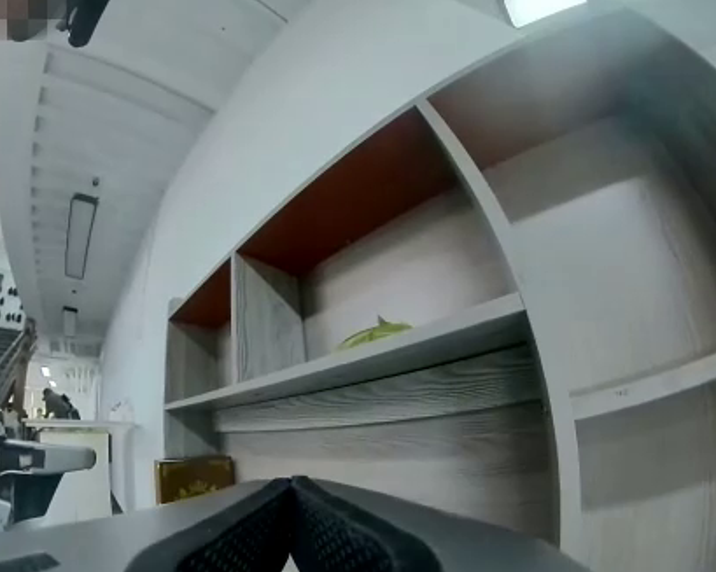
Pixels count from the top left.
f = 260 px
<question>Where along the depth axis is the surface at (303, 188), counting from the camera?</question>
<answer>Roughly 31.8 cm from the viewpoint.</answer>
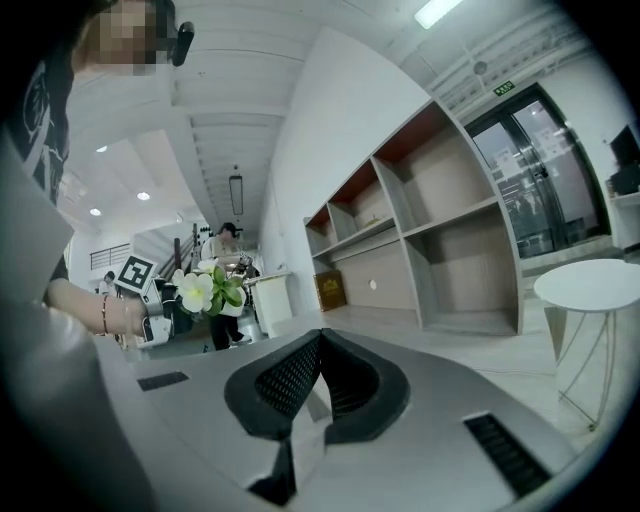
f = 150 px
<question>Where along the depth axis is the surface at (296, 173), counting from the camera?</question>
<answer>Roughly 131.3 cm from the viewpoint.</answer>
